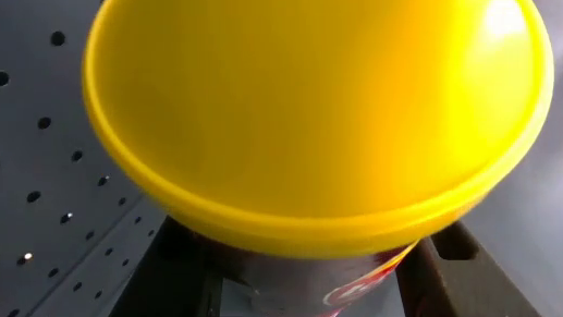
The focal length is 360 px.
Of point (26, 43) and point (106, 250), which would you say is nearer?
point (26, 43)

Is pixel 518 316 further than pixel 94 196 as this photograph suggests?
No

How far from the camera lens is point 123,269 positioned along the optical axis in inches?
9.70

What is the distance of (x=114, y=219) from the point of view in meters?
0.22

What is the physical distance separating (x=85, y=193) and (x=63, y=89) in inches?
2.45

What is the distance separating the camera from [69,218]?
0.646 feet

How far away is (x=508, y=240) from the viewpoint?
237 millimetres

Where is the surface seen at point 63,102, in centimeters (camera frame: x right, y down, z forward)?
(-10.5, -2.7, 16.9)

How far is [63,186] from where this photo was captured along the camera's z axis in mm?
186

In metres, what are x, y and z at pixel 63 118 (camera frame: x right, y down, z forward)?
(-0.107, -0.020, 0.173)

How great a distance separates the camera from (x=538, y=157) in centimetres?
27.1

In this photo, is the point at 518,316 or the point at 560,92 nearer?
the point at 518,316

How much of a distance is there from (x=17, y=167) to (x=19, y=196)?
16 mm

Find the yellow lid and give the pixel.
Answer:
(310, 94)

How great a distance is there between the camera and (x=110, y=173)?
20.8 cm

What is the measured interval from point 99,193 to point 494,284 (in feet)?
0.66

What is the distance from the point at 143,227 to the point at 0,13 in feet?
0.50

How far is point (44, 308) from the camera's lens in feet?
0.67
